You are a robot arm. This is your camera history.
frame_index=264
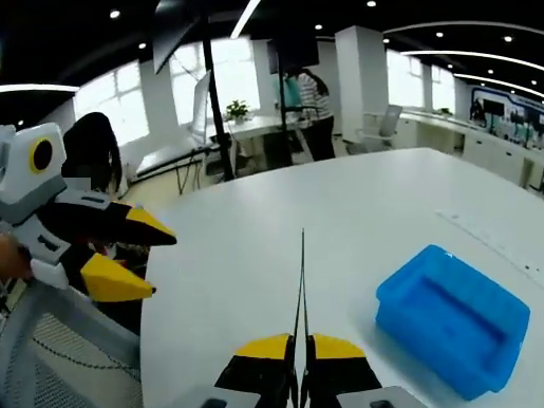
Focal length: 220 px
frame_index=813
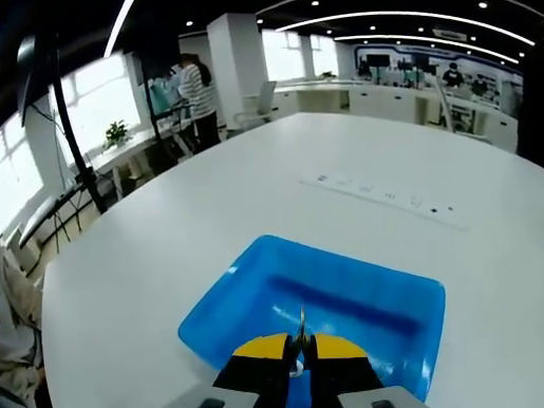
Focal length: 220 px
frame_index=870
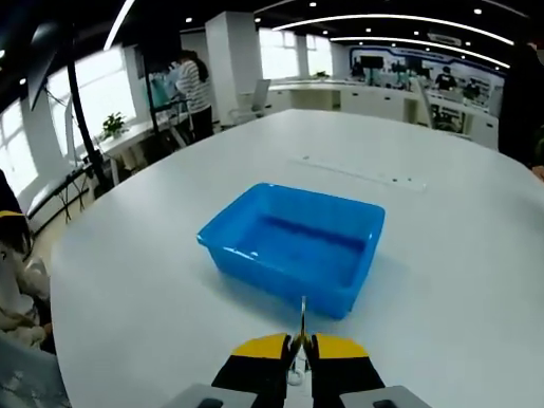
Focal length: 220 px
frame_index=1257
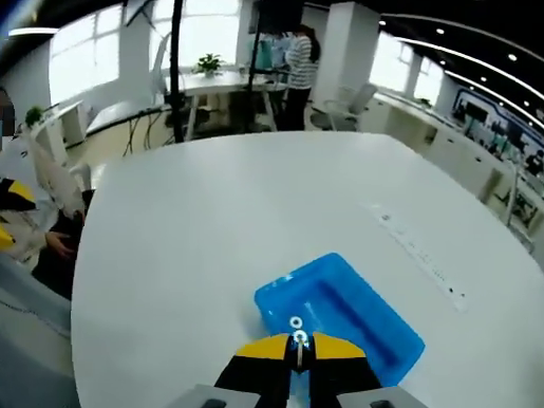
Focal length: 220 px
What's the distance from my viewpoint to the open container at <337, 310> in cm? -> 25.7 cm
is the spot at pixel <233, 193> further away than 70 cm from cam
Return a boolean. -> False
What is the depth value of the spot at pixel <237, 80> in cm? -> 204.2 cm
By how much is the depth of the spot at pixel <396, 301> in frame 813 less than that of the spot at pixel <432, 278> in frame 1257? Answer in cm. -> 15.3 cm
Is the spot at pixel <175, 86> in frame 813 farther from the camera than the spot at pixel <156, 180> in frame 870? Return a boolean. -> True
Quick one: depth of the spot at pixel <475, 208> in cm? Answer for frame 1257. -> 52.6 cm
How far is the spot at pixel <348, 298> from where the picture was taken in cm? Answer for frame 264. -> 24.3 cm
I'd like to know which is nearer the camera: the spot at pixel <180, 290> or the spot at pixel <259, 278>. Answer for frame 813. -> The spot at pixel <259, 278>
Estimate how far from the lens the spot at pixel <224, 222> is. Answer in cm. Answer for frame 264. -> 45.7 cm
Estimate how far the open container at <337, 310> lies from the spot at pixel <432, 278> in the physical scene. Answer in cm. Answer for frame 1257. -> 20.4 cm
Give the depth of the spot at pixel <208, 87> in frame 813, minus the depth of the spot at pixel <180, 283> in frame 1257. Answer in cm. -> 157.7 cm
